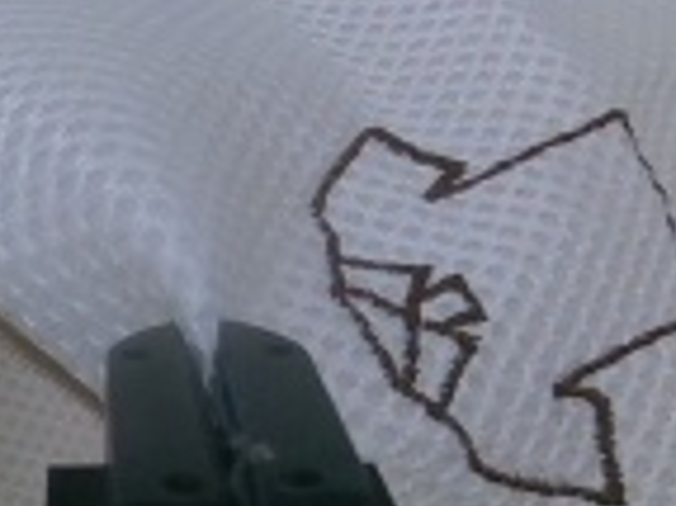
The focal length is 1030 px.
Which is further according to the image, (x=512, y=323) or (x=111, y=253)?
(x=512, y=323)

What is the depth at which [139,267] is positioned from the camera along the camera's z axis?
0.138 meters

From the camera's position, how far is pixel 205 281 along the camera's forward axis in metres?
0.141

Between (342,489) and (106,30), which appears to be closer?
(342,489)

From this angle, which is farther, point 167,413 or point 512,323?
point 512,323

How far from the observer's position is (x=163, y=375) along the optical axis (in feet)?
0.333

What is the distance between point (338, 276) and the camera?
0.179m

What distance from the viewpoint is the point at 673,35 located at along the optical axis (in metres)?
0.243

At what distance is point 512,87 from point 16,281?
103mm

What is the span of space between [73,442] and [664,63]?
0.157 meters

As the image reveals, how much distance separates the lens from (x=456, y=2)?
205 mm

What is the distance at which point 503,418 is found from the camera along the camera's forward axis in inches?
6.87

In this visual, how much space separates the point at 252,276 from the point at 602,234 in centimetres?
6.3

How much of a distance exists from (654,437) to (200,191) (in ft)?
0.273

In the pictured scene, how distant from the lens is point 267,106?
0.614 feet

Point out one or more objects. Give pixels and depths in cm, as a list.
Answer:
- dark line drawing (498,290): 18.3 cm

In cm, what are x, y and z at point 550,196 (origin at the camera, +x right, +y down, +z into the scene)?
(3.6, -0.9, 19.4)

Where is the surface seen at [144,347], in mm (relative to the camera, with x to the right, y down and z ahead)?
(-21, 10, 112)
